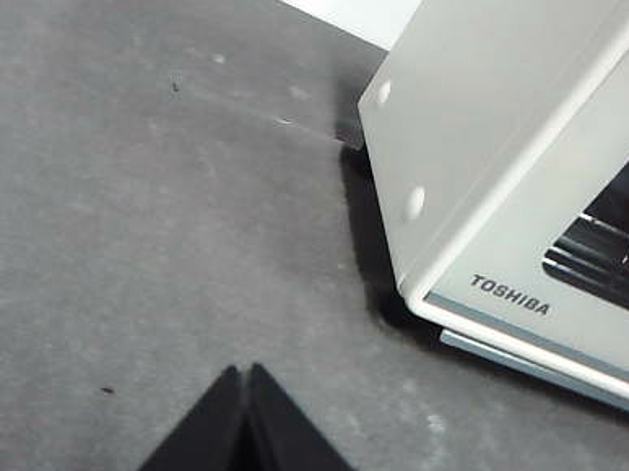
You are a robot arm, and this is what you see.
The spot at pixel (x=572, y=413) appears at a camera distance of 40 cm.
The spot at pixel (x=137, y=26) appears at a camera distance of 50 cm.
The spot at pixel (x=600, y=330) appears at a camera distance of 36 cm.
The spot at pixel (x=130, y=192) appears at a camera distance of 35 cm.
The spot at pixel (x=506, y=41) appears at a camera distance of 35 cm.
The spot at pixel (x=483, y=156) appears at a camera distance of 33 cm.
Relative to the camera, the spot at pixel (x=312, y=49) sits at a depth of 64 cm.
